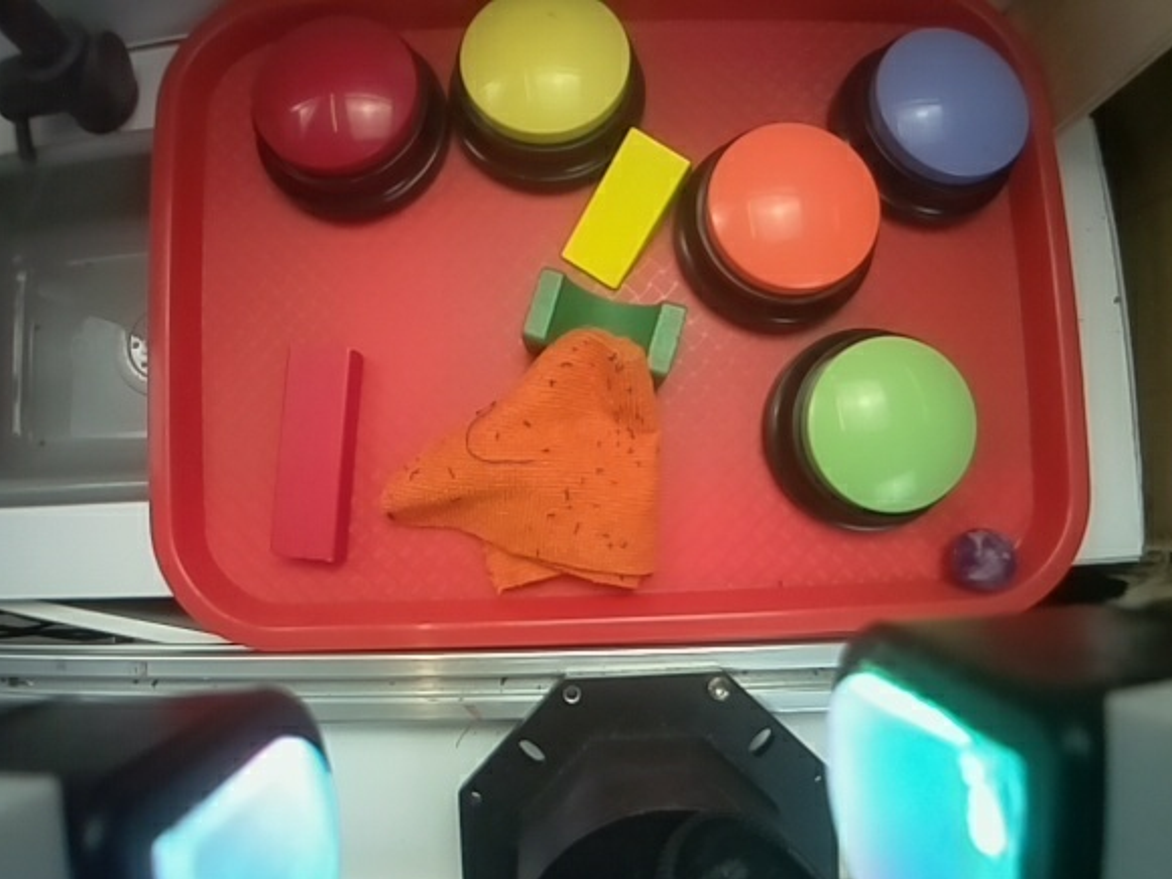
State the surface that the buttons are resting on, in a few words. A red plastic tray
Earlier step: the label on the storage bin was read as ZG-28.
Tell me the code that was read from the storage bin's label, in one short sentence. The storage bin's label read ZG-28.
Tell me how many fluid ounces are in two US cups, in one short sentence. There are 16 US fluid ounces in two US cups.
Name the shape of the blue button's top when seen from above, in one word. Round
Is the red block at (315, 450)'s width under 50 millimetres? Yep.
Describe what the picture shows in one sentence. A red tray holds five colored dome buttons, a few colored blocks, an orange cloth with dark specks and a small purple ball-like object, with parts of a gripper at the bottom of the view.
